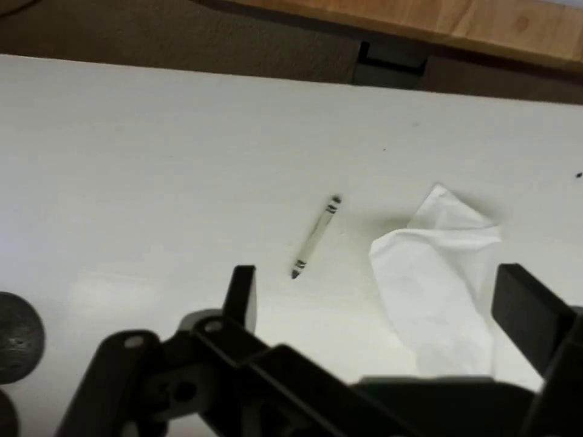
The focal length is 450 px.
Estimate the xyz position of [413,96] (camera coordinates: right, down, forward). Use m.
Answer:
(0.115, -0.114, 0.419)

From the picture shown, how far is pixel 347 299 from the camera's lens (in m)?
0.44

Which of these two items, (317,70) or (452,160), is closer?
(452,160)

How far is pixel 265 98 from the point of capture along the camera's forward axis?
0.43 m

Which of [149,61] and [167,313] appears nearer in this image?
[167,313]

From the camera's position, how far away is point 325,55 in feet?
3.80

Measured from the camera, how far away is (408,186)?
426 mm

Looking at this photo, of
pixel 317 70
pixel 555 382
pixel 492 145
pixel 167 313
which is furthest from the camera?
pixel 317 70

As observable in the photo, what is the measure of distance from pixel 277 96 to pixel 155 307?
245 mm

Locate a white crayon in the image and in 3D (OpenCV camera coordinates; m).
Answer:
(314,238), at (0.022, 0.020, 0.436)

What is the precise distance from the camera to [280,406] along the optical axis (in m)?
0.08

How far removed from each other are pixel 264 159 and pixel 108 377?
13.85 inches

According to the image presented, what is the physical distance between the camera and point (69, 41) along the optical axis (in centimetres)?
120.8

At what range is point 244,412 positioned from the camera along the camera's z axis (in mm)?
97

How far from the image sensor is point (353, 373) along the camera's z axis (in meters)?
0.45

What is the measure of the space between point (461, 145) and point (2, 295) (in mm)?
488

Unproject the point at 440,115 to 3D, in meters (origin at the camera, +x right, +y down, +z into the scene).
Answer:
(0.140, -0.097, 0.419)

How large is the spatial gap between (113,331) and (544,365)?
0.43 m
